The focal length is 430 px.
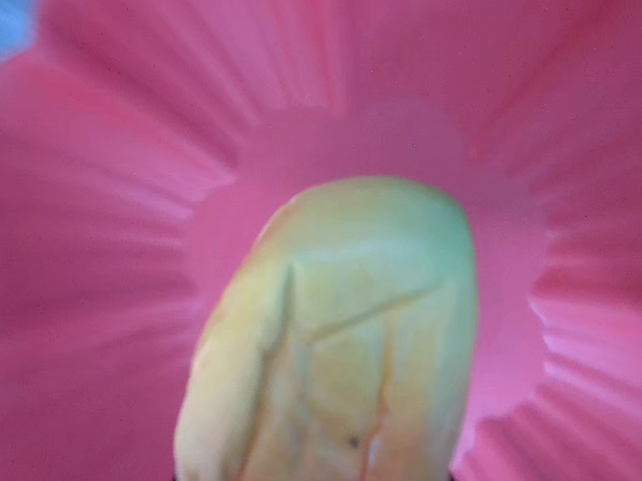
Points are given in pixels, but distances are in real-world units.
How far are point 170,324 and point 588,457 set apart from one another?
14.9 cm

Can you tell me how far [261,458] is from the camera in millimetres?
68

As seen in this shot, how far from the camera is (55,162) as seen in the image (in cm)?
14.0

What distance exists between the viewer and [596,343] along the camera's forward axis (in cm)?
14.0

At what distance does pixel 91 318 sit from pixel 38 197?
4.4 cm

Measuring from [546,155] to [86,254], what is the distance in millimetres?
157

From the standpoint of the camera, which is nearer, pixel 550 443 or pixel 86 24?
pixel 86 24

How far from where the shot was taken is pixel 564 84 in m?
0.12

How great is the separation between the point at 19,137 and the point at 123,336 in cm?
7.3

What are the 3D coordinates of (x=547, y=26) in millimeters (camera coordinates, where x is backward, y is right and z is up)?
(-113, 61, 54)

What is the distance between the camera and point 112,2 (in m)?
0.12

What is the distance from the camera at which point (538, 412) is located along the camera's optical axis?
0.15 metres

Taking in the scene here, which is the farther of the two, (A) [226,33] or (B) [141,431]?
(B) [141,431]

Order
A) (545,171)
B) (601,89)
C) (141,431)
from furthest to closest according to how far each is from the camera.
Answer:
(141,431) → (545,171) → (601,89)

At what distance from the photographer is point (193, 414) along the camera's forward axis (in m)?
0.07

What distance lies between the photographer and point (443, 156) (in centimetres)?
14.7

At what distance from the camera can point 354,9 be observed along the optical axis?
5.02 inches

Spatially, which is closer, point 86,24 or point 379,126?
point 86,24

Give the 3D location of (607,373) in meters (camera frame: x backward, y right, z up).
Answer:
(-0.139, 0.090, -0.039)

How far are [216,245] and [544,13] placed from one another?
0.421 ft

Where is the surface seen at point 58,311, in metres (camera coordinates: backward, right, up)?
(-0.151, -0.090, -0.022)

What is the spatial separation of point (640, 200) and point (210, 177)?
138 millimetres

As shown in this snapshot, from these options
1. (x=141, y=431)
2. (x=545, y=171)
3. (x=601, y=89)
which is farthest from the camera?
(x=141, y=431)
